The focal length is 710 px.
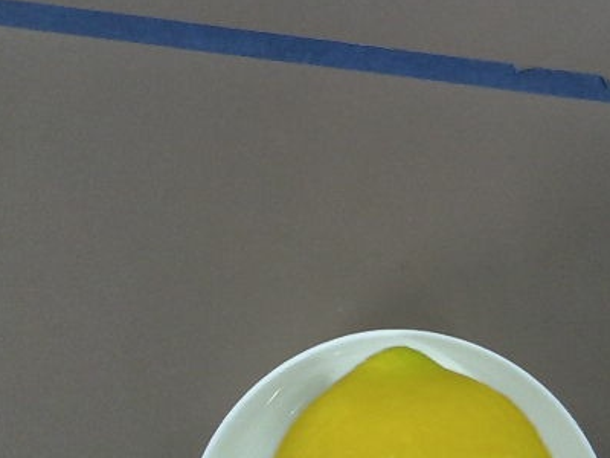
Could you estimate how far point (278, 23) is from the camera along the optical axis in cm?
24.6

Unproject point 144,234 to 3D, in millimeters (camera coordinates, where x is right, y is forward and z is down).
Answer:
(-54, 244, 2)

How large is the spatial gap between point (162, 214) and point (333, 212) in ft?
0.189

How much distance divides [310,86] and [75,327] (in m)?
0.113

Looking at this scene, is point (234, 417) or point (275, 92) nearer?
point (234, 417)

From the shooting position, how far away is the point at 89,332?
0.243 metres

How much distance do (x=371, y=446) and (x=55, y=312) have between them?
124mm

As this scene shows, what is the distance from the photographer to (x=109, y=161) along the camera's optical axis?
24.6cm

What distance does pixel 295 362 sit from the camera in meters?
0.211

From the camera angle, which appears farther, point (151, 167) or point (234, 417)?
point (151, 167)

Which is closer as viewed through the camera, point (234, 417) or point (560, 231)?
point (234, 417)

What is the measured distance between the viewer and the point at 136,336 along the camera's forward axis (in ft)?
0.796

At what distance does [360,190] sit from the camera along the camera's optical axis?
0.792ft

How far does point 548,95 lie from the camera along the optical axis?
240 millimetres

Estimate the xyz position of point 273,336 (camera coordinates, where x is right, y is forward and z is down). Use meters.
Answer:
(-0.010, 0.240, 0.036)

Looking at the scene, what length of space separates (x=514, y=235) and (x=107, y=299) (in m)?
0.139

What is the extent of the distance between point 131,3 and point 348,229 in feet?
0.354

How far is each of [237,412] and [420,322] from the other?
0.069m

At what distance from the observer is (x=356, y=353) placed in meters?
0.214

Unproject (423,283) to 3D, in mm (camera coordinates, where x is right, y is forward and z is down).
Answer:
(40, 239, 18)

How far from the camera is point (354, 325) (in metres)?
0.239
